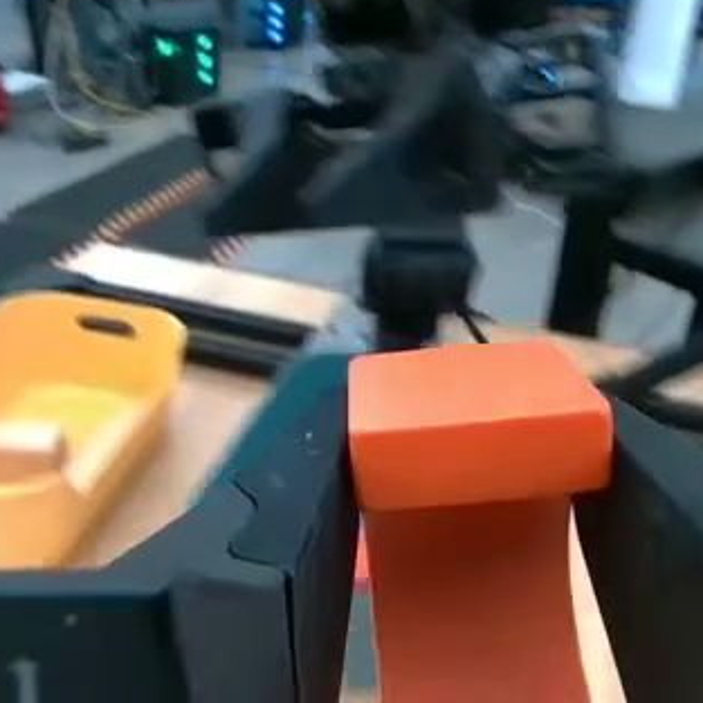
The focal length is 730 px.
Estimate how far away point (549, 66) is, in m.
0.253
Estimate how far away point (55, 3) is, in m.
4.072
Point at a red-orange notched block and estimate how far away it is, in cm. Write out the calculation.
Pixel: (481, 421)
Edges: (349, 434), (608, 413)
Size in pixels = sqrt((608 - 349)**2 + (434 - 413)**2) = 260 px
Physical size ~ 3.0 cm
Depth = focal length * physical size / size in pixels = 730 * 3.0 / 260 = 8.4 cm
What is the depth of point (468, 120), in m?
0.246
